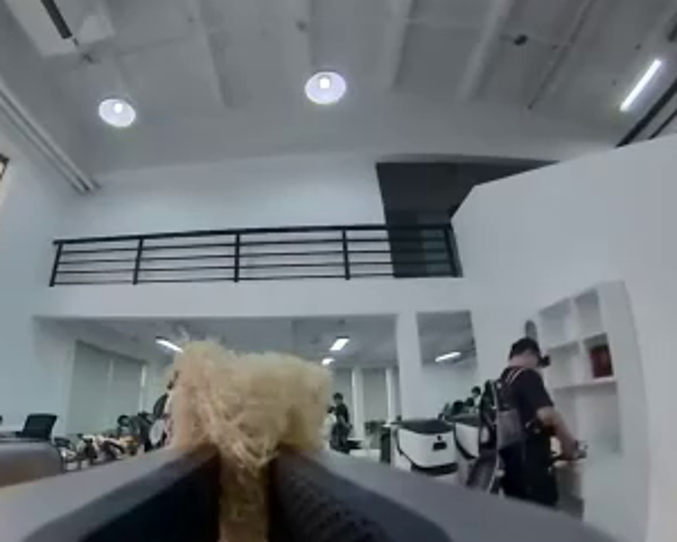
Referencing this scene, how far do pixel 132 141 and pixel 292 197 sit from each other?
2915 millimetres

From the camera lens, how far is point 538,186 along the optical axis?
2996 millimetres

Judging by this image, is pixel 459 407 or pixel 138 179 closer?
pixel 138 179

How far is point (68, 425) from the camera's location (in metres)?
3.995

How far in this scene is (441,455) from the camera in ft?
9.395

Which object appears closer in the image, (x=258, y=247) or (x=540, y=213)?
(x=540, y=213)

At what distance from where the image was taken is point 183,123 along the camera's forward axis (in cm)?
493.2

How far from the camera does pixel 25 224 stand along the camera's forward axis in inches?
133.93

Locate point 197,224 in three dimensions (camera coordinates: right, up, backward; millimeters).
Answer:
(-1971, 671, -4489)

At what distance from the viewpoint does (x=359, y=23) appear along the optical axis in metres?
4.331

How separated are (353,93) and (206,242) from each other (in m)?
3.501

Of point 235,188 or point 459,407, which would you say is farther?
point 459,407

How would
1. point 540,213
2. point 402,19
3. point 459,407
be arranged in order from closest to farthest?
point 540,213 → point 402,19 → point 459,407

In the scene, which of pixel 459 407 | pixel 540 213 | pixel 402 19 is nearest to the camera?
pixel 540 213

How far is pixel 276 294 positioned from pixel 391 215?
6.887 ft

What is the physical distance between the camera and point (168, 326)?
187.37 inches

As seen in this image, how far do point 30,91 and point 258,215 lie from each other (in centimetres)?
374.0

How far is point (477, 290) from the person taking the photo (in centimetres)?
412.0

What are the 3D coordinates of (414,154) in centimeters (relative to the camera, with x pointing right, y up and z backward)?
(118.4, 174.6, -513.8)

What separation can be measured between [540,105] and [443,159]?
8.252 feet

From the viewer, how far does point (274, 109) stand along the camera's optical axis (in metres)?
5.176

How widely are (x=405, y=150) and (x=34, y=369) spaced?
6.368 m

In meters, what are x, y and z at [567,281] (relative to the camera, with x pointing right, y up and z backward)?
(1.882, -0.075, -2.668)
